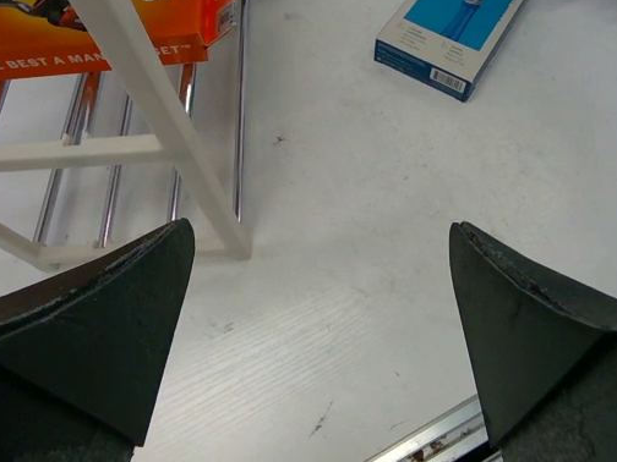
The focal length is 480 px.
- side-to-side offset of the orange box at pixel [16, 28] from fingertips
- Left: 18.0 centimeters
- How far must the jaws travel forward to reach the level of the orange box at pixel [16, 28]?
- 15.0 centimeters
